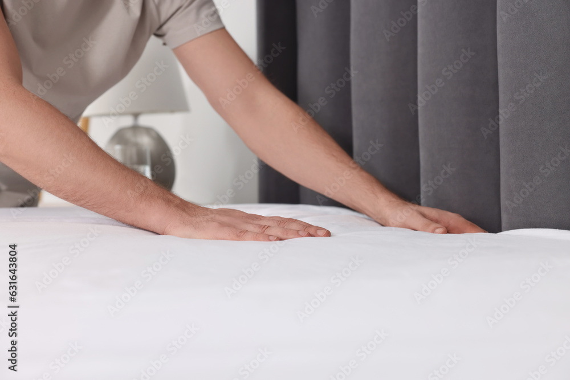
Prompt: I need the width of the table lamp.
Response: 0.9 feet

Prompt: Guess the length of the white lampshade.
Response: 0.9 feet

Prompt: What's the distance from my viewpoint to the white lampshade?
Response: 5.7 feet

